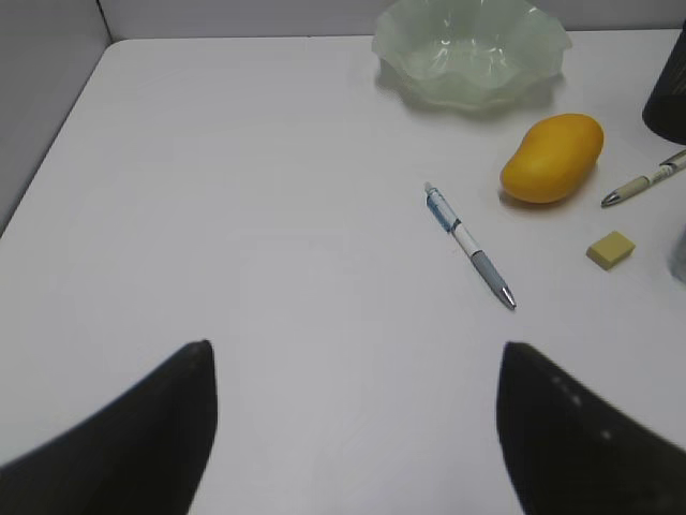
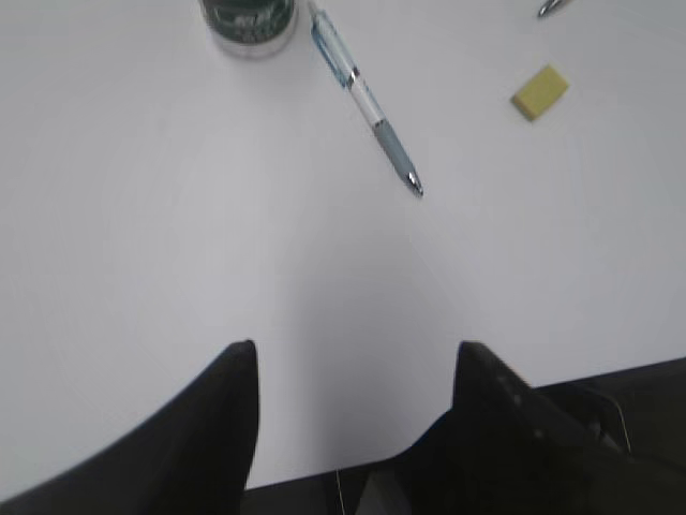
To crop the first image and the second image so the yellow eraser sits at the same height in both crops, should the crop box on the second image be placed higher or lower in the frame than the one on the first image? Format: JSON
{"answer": "higher"}

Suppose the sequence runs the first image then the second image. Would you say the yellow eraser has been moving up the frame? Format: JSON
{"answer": "yes"}

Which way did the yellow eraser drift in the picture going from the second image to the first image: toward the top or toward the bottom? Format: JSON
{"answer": "toward the bottom"}

